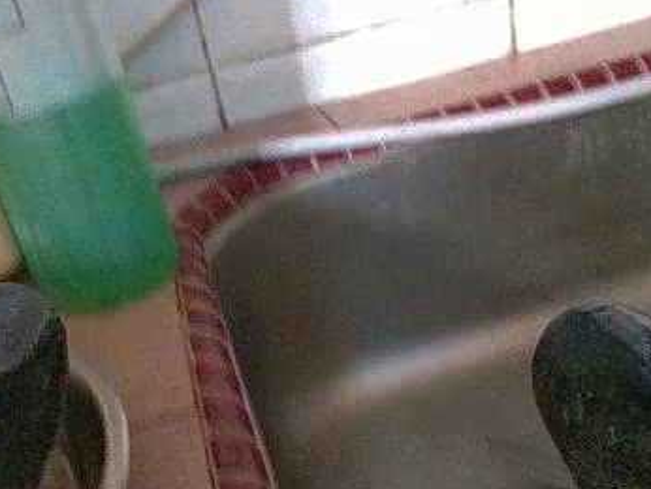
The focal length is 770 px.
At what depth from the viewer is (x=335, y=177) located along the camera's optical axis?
0.40m

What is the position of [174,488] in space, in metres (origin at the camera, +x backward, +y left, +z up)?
(-0.198, 0.041, -0.065)

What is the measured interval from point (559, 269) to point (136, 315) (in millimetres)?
271

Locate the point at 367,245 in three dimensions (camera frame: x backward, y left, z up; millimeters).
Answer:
(-418, -22, -1)

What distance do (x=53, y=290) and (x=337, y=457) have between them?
183 millimetres

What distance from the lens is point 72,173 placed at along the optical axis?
26.5 centimetres

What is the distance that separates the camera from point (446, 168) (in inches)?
16.31

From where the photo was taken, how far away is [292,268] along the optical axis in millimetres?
396

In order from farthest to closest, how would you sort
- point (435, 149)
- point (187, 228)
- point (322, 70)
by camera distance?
point (322, 70), point (435, 149), point (187, 228)

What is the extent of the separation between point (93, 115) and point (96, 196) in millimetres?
29

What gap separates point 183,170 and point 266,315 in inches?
3.51

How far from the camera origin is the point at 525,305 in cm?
46.0

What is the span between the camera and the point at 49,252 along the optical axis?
277mm

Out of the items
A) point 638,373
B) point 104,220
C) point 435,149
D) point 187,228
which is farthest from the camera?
point 435,149

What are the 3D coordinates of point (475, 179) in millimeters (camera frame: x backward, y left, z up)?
(-421, -80, 34)

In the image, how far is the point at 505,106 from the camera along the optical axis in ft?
1.39

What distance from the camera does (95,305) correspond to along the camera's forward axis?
287 millimetres

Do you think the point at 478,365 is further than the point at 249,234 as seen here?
Yes

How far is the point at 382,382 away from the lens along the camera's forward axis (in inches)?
17.10

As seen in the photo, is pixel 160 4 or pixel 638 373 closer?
pixel 638 373

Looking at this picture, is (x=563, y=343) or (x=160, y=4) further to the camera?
(x=160, y=4)

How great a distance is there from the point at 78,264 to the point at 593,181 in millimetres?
293

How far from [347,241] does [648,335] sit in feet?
1.07
